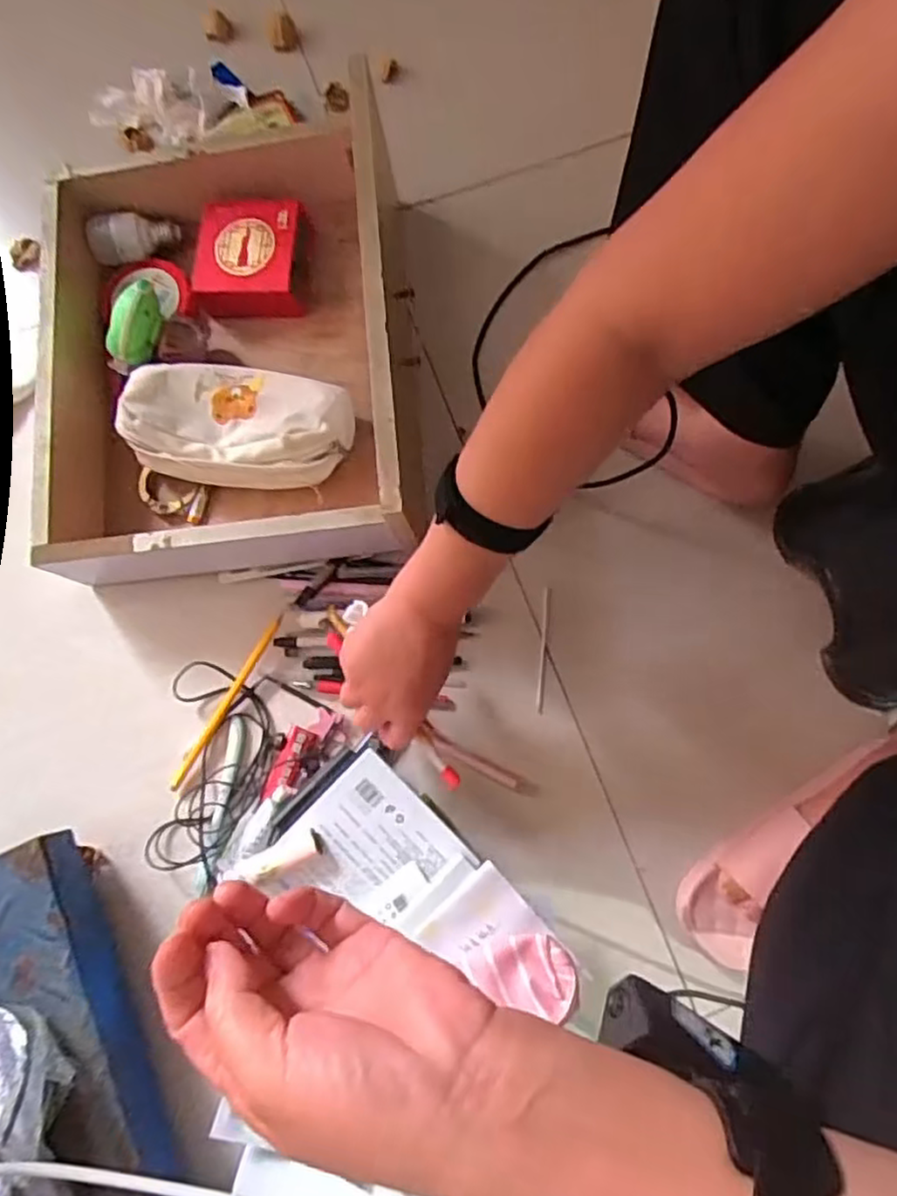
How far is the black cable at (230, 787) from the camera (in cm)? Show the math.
Edge pixels: (267, 705), (152, 867)
Real size parallel to the image plane ≈ 16.7 cm
Size in the image = √((267 − 152)² + (867 − 705)²) = 199 px
Focal length ≈ 690 px
Distance = focal length × real size ÷ size in the image = 690 × 16.7 ÷ 199 = 57.9 cm
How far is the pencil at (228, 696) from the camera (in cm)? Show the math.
Edge pixels: (284, 614), (171, 791)
Real size parallel to the image plane ≈ 18.0 cm
Size in the image = √((284 − 171)² + (791 − 614)²) = 210 px
Distance = focal length × real size ÷ size in the image = 690 × 18.0 ÷ 210 = 59.1 cm
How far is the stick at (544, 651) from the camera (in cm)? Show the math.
Edge pixels: (546, 587), (540, 714)
Real size parallel to the image plane ≈ 11.4 cm
Size in the image = √((546 − 540)² + (714 − 587)²) = 127 px
Distance = focal length × real size ÷ size in the image = 690 × 11.4 ÷ 127 = 61.9 cm
